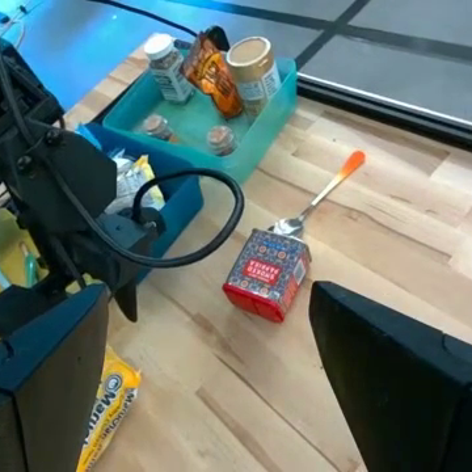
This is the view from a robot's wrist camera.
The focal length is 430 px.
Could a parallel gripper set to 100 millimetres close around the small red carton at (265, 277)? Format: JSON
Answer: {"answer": true}
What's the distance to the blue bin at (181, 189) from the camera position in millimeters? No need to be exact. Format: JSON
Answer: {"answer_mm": 529}
